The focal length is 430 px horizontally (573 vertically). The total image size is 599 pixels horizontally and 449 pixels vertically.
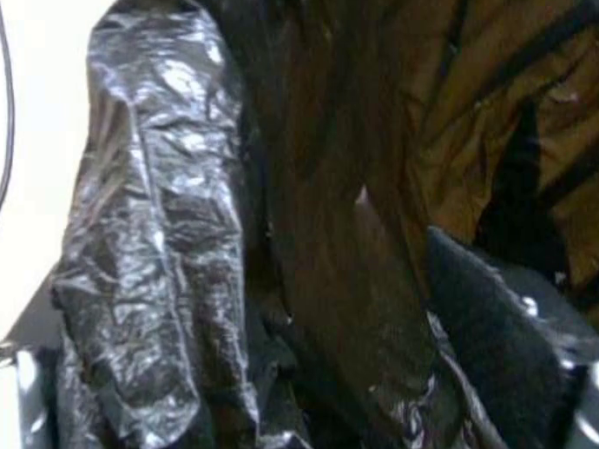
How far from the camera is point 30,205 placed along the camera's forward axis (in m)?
0.33

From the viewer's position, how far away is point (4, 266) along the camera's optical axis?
1.027 ft

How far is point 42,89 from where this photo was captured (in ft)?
1.17

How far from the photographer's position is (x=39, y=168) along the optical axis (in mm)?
337

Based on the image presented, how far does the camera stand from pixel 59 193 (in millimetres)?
333

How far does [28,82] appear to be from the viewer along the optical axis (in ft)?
1.17

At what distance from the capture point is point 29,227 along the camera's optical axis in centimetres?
32.3

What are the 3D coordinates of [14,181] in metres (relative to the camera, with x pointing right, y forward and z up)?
(-0.239, 0.332, 0.028)

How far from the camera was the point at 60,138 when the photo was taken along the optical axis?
1.135 ft

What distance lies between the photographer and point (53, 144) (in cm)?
34.4
